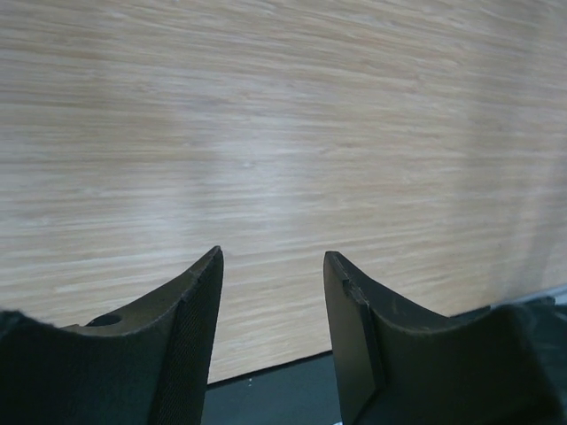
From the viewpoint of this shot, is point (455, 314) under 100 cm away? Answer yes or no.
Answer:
yes
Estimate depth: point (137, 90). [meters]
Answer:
around 0.22 m
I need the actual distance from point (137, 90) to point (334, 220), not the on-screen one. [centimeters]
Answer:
around 19 cm
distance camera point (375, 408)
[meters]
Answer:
around 0.08 m
